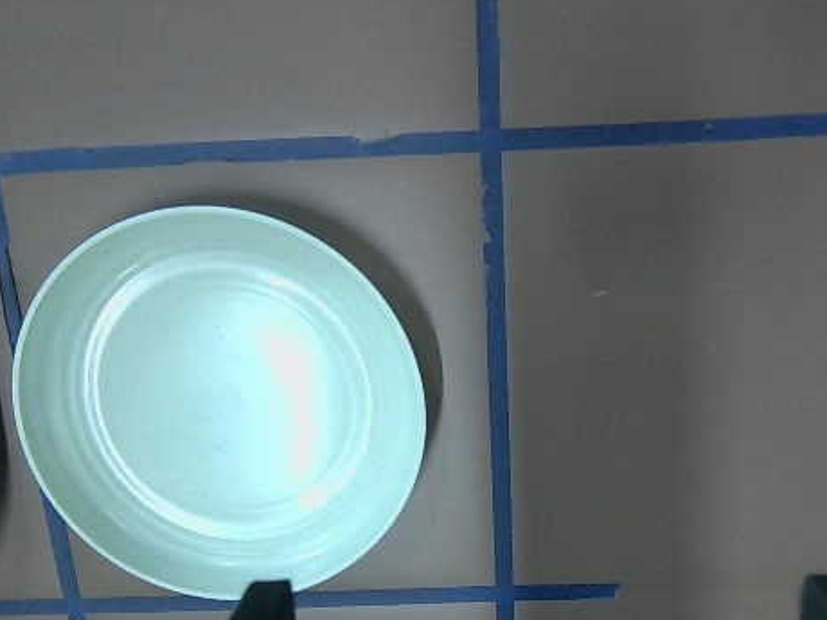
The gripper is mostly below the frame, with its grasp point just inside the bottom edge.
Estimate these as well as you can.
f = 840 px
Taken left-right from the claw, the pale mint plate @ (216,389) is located 15.1 cm left.
